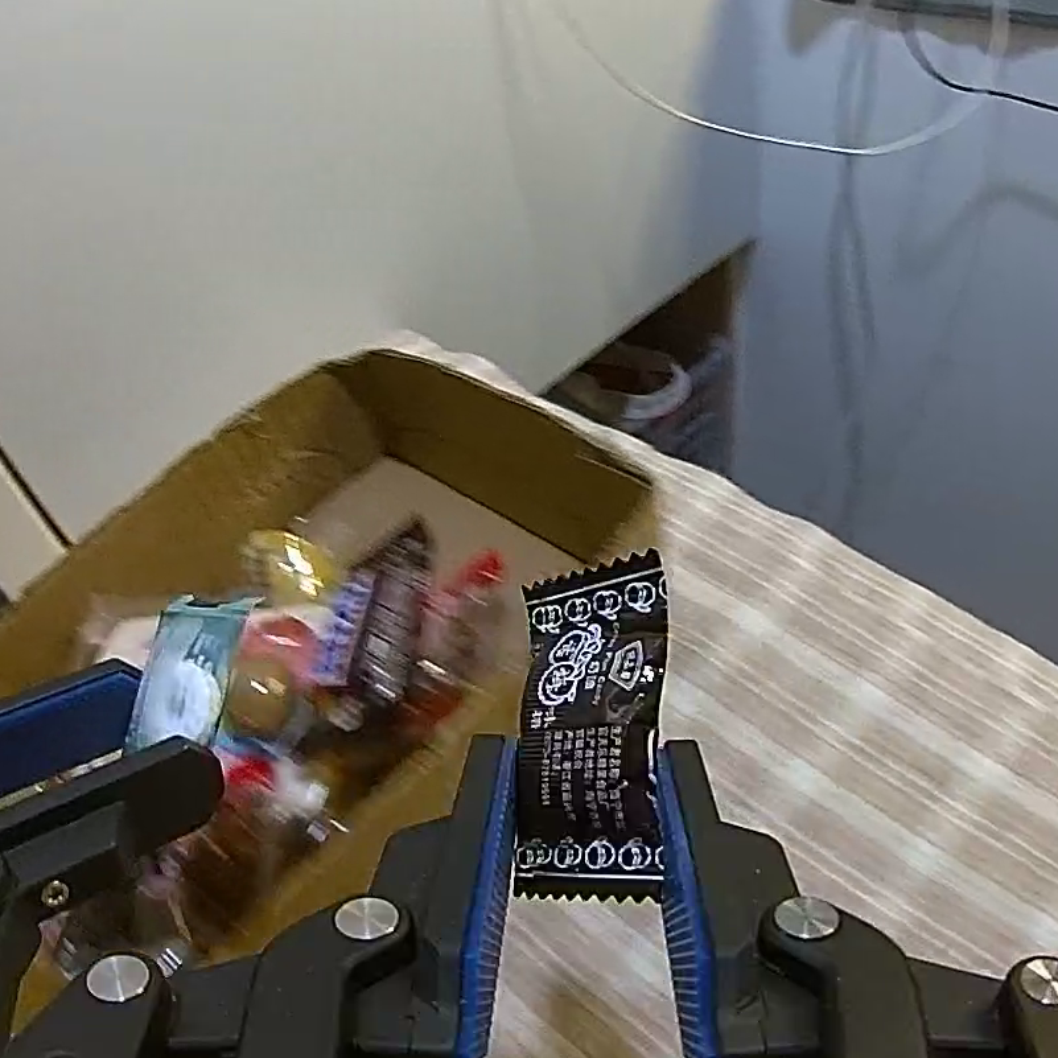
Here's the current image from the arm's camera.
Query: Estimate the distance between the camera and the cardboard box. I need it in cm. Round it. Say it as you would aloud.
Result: thirty-four centimetres
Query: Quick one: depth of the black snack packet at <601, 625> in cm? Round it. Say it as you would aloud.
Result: twelve centimetres
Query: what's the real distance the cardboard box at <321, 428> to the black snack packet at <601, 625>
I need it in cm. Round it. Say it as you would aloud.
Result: twenty-five centimetres
